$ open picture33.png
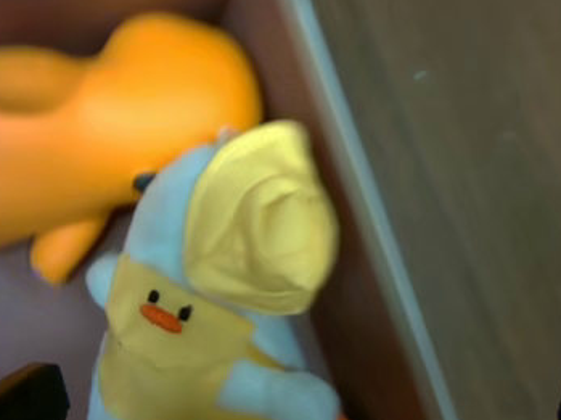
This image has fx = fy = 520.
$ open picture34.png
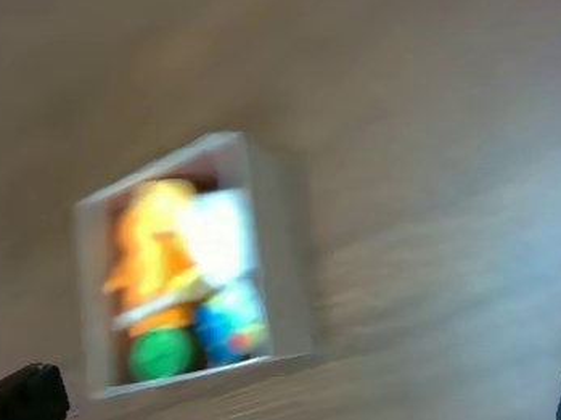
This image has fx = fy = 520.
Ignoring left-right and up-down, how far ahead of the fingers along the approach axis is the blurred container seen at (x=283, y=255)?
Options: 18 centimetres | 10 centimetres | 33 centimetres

33 centimetres

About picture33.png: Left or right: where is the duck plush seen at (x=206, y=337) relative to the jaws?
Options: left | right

left

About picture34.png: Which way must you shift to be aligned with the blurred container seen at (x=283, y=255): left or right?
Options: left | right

left

